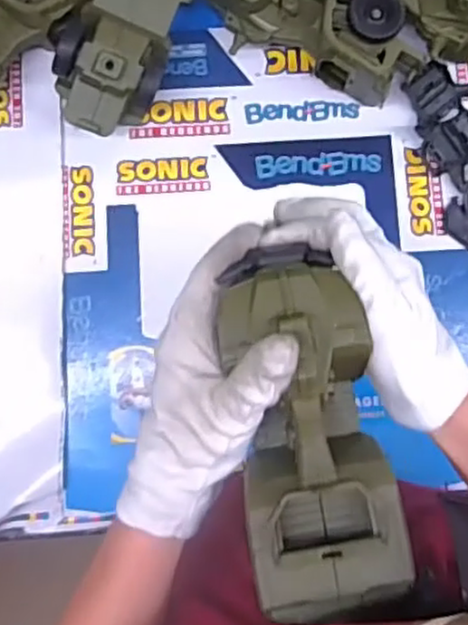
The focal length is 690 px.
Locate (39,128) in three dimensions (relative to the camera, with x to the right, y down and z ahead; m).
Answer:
(-0.168, -0.161, 0.592)

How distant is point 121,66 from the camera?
51.7 centimetres

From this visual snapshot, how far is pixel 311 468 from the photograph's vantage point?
36.3 cm

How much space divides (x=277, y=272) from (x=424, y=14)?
0.291 metres

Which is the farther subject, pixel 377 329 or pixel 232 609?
pixel 232 609

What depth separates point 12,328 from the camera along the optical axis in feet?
1.926

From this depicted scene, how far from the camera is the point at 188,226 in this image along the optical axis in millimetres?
582

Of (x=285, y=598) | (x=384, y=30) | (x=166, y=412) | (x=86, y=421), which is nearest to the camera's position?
(x=285, y=598)

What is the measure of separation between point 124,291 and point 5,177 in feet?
0.465

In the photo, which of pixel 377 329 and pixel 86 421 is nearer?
pixel 377 329

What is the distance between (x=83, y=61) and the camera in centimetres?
52.4

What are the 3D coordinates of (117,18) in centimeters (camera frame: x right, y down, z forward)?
(-9.2, -23.2, 52.3)

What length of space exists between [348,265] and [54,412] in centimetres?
31.6

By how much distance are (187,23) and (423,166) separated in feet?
0.792

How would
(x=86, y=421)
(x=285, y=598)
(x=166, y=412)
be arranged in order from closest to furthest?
(x=285, y=598) → (x=166, y=412) → (x=86, y=421)

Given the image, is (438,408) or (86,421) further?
(86,421)

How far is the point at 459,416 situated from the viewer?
38.2 cm

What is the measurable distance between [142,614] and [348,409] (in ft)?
0.498

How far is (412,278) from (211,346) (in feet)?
0.389

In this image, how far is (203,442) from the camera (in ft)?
1.233

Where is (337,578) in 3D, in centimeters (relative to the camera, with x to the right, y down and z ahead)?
(5.1, 12.7, 35.3)

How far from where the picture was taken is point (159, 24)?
0.527 meters

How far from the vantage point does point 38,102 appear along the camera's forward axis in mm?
590
